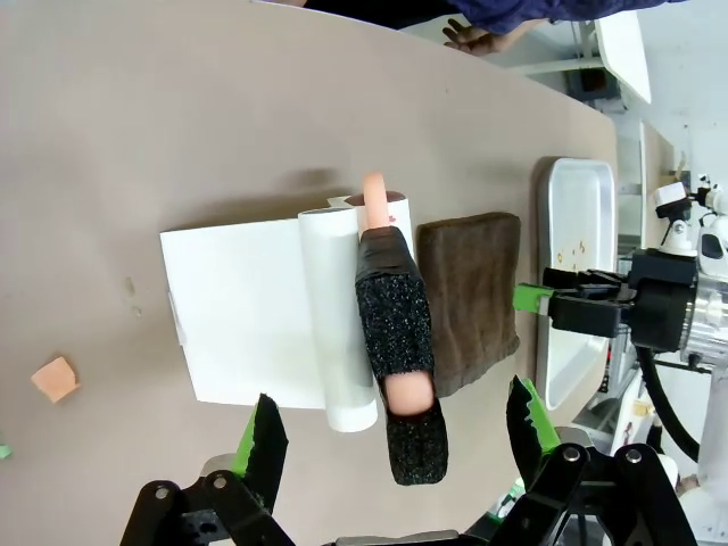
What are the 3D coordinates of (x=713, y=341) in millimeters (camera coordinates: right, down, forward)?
(269, 37, 243)

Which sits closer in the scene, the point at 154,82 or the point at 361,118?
the point at 154,82

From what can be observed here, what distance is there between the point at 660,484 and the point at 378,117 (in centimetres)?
29.2

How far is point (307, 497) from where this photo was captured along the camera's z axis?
0.991ft

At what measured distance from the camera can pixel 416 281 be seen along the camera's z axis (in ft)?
0.381

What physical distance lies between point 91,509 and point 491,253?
41.1 cm

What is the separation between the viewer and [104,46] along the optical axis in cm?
15.8

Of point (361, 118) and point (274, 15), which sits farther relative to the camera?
point (361, 118)

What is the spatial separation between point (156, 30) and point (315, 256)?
16.5cm

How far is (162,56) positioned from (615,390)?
85.20 inches

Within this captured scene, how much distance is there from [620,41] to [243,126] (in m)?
1.162

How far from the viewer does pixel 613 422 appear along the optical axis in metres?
1.886

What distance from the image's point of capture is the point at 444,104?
0.344 metres

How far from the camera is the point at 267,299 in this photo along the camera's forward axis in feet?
0.650

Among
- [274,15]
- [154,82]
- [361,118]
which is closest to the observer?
[154,82]

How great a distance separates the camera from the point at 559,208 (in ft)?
1.764

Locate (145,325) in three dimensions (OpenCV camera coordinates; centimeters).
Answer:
(-12.6, 1.7, 20.5)

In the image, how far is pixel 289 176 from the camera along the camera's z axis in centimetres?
25.3

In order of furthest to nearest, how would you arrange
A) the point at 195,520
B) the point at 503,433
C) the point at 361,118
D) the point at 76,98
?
1. the point at 503,433
2. the point at 361,118
3. the point at 76,98
4. the point at 195,520

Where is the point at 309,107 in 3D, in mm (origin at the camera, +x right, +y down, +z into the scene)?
(-41, -125, 254)

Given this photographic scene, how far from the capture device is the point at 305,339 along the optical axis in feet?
0.655

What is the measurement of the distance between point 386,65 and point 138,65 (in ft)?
0.625

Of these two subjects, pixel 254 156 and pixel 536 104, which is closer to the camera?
pixel 254 156
